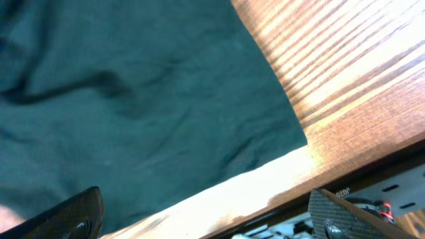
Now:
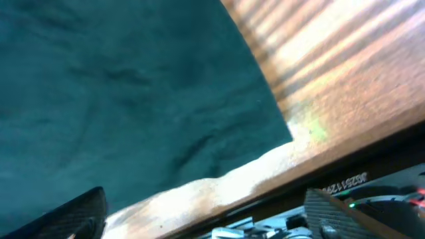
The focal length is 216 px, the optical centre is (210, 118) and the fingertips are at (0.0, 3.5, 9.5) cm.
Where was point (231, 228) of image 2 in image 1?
[248, 236]
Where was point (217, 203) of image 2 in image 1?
[239, 214]
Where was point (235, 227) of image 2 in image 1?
[252, 235]
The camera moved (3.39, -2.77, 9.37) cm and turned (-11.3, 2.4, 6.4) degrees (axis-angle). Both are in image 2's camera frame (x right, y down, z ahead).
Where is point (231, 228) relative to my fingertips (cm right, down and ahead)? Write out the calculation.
Same point in image 1: (248, 236)
Lens distortion: small
Without the rotation = (248, 236) rotated by (11.3, -2.4, -6.4) degrees = (246, 181)
Parallax in y = 181 - 228 = -47 px
Pixels from centre = 181 - 118 = 63 px
Depth = (focal length * move down - pixels from centre * move ahead) / parallax = (216 * (-2.77) - 63 * 9.37) / (-47) = (-598.32 - 590.31) / (-47) = -1188.63 / (-47) = 25.3 cm
Right of the camera = (x - centre x) * depth / focal length = (231 - 210) * 25.3 / 216 = 2.5 cm
Down from the camera = (y - centre y) * depth / focal length = (228 - 118) * 25.3 / 216 = 12.9 cm
Offset = (right, down, depth) - fingertips = (2.5, 12.9, 25.3) - (0.0, 3.5, 9.5) = (2.5, 9.4, 15.8) cm
If I closed now, would that point be between the fingertips? no
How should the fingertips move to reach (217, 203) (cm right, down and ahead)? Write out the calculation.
Same point in image 1: (239, 214)
Lens distortion: small
Without the rotation = (239, 214) rotated by (11.3, -2.4, -6.4) degrees = (236, 163)
Parallax in y = 163 - 203 = -40 px
Pixels from centre = 163 - 118 = 45 px
Depth = (focal length * move down - pixels from centre * move ahead) / parallax = (216 * (-2.77) - 45 * 9.37) / (-40) = (-598.32 - 421.65) / (-40) = -1019.97 / (-40) = 25.5 cm
Right of the camera = (x - centre x) * depth / focal length = (217 - 210) * 25.5 / 216 = 0.8 cm
Down from the camera = (y - centre y) * depth / focal length = (203 - 118) * 25.5 / 216 = 10.0 cm
Offset = (right, down, depth) - fingertips = (0.8, 10.0, 25.5) - (0.0, 3.5, 9.5) = (0.8, 6.5, 16.0) cm
If I closed now, would that point be between the fingertips? no
